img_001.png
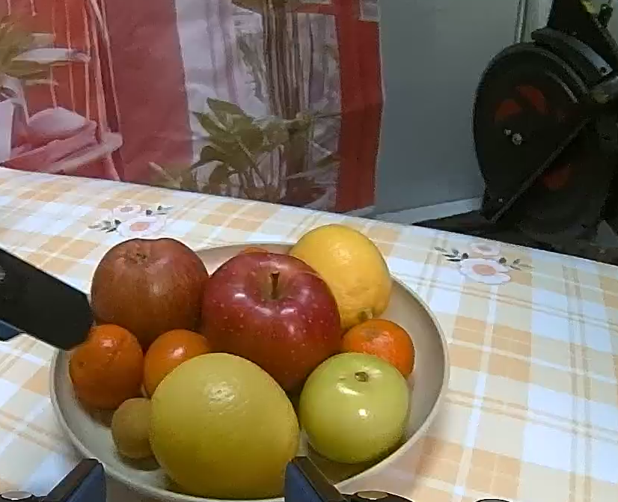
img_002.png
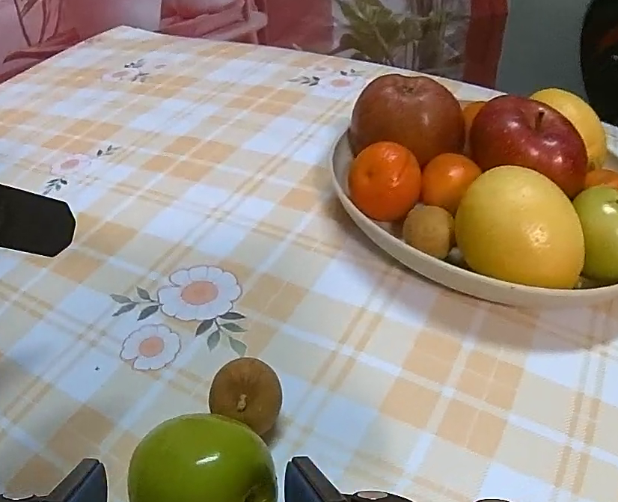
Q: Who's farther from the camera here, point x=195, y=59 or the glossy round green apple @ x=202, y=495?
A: Point x=195, y=59.
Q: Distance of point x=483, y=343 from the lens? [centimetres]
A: Approx. 23.6 cm.
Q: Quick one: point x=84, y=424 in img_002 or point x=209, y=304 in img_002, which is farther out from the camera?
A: Point x=209, y=304 in img_002.
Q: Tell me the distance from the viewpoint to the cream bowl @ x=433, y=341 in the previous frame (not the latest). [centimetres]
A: Approx. 27.5 cm.
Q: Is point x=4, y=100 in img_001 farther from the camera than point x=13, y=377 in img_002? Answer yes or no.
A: Yes.
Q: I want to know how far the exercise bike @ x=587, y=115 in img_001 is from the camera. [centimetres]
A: Approx. 105.2 cm.
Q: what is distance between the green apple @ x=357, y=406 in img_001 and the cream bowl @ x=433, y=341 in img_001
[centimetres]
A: Approx. 7.7 cm.
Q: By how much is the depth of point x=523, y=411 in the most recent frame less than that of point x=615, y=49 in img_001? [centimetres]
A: 77.2 cm.
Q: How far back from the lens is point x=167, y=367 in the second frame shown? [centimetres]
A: Approx. 22.6 cm.
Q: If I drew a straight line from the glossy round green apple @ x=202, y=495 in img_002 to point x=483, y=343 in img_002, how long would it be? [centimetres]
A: Approx. 15.6 cm.
